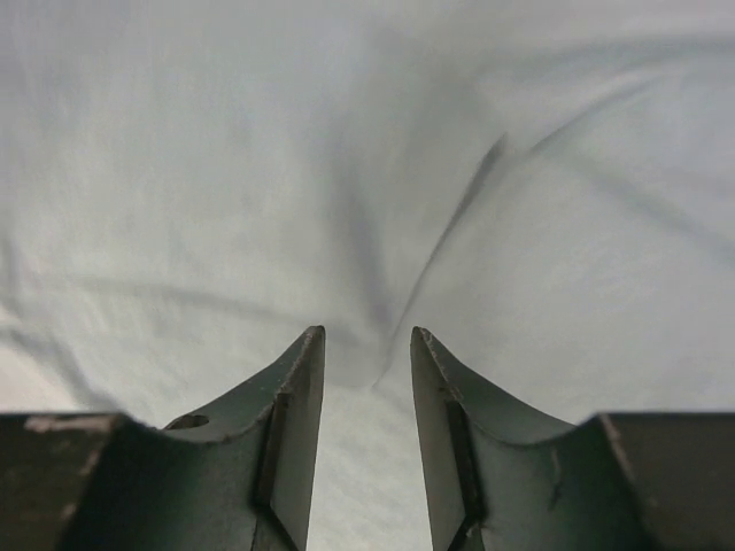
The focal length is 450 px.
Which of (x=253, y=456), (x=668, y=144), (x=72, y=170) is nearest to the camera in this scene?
(x=253, y=456)

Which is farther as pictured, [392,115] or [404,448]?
[404,448]

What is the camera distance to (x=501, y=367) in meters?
0.193

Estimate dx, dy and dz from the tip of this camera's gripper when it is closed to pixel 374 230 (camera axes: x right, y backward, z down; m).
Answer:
(0.003, -0.039, -0.040)

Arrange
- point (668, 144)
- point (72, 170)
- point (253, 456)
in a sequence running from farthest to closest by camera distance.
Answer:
1. point (72, 170)
2. point (668, 144)
3. point (253, 456)

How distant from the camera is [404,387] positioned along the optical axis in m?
0.199

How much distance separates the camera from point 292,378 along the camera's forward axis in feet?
0.329

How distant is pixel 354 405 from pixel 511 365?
0.071 m

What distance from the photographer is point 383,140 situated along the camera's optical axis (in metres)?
0.182

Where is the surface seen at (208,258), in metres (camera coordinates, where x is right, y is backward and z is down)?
(-0.072, -0.198, -0.010)

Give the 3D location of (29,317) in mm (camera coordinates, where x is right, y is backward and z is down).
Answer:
(-164, -212, 18)

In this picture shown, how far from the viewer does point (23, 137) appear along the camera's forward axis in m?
0.198

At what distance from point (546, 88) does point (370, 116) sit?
0.069 metres

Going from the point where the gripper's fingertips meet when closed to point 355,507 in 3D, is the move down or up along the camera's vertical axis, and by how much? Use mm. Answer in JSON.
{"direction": "down", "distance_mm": 88}

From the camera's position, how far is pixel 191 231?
197mm

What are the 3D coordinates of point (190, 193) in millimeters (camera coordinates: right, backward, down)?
(-79, -194, -38)

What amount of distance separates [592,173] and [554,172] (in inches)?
0.58

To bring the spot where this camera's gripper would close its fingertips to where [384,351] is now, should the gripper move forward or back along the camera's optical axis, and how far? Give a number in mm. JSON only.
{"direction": "forward", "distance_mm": 48}

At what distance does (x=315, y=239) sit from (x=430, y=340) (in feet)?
0.266

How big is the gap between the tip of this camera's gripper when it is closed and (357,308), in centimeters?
4.7

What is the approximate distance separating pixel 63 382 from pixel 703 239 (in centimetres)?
29.1

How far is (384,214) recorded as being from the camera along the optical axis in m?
0.187

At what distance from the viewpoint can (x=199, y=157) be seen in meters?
0.191

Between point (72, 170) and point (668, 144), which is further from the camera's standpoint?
point (72, 170)

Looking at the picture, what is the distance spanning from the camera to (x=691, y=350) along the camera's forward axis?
183 millimetres

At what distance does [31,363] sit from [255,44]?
184mm
